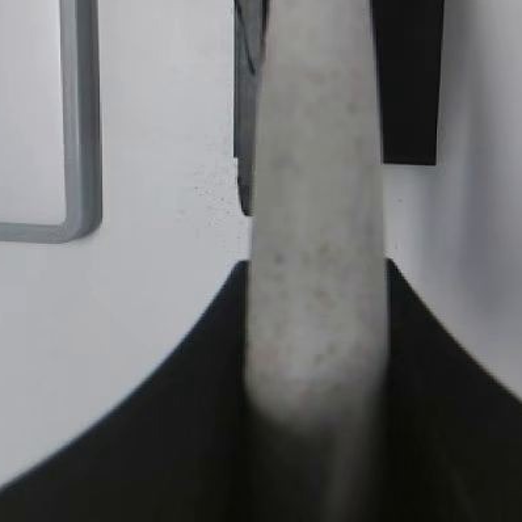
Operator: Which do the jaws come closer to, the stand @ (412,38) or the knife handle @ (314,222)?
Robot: the knife handle
